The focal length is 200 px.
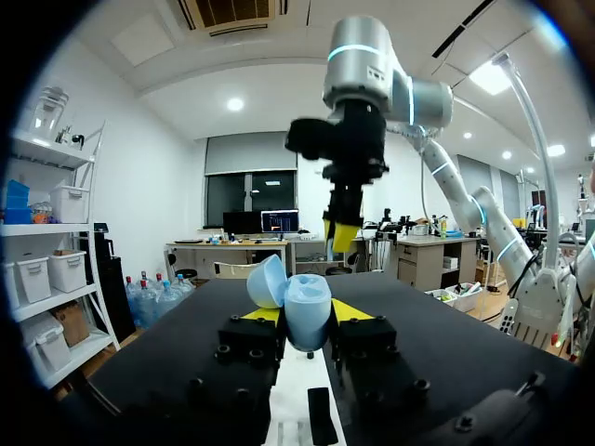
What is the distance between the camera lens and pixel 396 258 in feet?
6.756

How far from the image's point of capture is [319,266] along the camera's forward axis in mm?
2710

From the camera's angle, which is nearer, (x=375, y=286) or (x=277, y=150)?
(x=375, y=286)

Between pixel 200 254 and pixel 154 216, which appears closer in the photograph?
pixel 154 216

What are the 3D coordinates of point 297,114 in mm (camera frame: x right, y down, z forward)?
(-134, -1569, 2420)

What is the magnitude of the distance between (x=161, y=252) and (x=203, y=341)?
96.25 inches

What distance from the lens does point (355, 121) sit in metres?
0.192

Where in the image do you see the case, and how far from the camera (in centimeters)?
(307,314), 8.9 centimeters

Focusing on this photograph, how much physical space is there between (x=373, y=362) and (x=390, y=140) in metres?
3.477

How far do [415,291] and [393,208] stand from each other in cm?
266.2

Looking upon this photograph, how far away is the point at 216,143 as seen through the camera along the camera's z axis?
292.9 centimetres

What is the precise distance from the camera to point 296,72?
150.4cm

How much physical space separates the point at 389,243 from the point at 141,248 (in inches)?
116.09

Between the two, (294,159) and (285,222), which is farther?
(294,159)

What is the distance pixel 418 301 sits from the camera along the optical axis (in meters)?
0.413

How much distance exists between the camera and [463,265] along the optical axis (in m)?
1.658

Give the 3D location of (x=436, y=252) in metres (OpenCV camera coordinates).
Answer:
(1.323, 0.259, 1.669)

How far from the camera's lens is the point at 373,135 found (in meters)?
0.198
